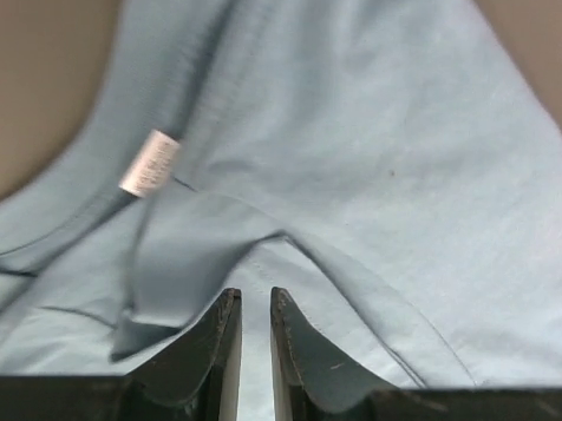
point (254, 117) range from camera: 16.0 cm
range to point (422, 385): 25.2 cm
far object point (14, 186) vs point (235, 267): point (235, 267)
